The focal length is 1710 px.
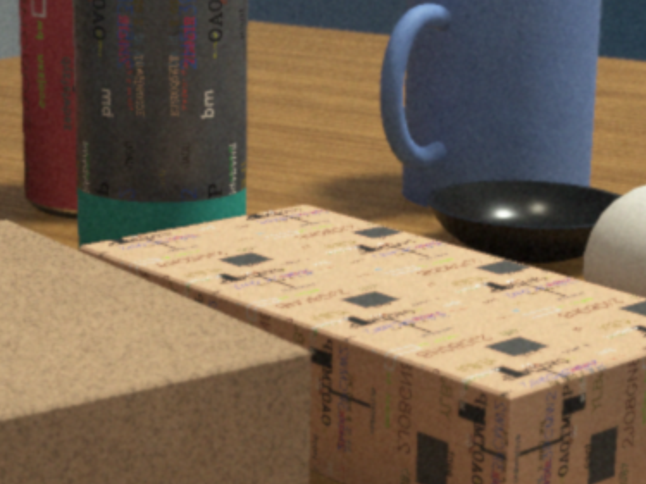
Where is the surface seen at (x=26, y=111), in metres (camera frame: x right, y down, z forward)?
(-0.125, -0.055, 0.729)

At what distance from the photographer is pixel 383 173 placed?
830 millimetres

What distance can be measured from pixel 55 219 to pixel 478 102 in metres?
0.186

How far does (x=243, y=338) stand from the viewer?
0.360 m

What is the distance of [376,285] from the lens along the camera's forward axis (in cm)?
48.8

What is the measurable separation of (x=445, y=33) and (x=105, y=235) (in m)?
0.211

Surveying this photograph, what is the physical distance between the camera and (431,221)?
73.6 cm

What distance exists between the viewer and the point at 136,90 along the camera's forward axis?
575 millimetres

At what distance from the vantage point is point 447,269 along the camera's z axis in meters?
0.505

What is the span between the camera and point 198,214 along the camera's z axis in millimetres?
590

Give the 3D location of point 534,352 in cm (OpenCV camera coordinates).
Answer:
(5.3, 2.8, 43.0)

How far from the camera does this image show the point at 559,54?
73.3cm
